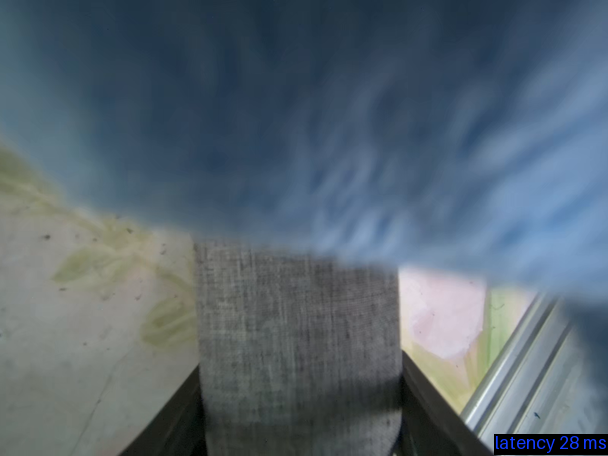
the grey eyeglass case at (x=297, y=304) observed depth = 2.7 inches
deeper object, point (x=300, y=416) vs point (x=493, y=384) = point (x=493, y=384)
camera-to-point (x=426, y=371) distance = 5.7 inches
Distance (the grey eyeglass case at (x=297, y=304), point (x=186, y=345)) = 2.2 inches
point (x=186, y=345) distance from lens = 3.8 inches
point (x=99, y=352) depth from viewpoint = 3.4 inches
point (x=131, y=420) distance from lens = 3.6 inches
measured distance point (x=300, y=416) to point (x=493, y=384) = 6.5 inches
